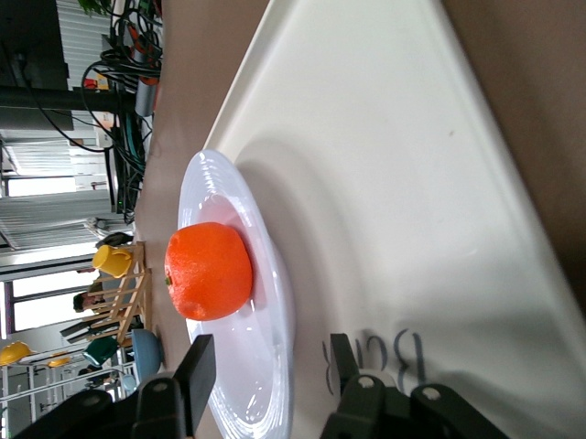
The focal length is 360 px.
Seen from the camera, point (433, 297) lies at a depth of 13 centimeters.
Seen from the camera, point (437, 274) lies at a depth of 13 centimeters.
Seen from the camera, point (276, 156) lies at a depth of 23 centimeters.
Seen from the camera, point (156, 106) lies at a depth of 59 centimeters.
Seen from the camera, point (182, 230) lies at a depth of 26 centimeters.
